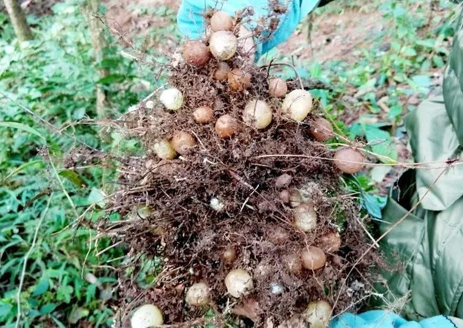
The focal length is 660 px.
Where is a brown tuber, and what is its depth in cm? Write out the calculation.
Position in the image: (349, 160)
Edges: (333, 157), (364, 164)
Apparent size = √((364 − 333)² + (164 − 157)²) = 32 px
Physical size ≈ 2.5 cm
Distance = focal length × physical size ÷ apparent size = 660 × 2.5 ÷ 32 = 51.6 cm
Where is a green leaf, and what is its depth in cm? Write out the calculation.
Position in the image: (381, 144)
Edges: (367, 125), (394, 162)
Apparent size = √((394 − 367)² + (162 − 125)²) = 46 px
Physical size ≈ 5.4 cm
Distance = focal length × physical size ÷ apparent size = 660 × 5.4 ÷ 46 = 77.5 cm
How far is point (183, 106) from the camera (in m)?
0.545
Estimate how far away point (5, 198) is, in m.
0.862
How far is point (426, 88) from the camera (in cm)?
100.0
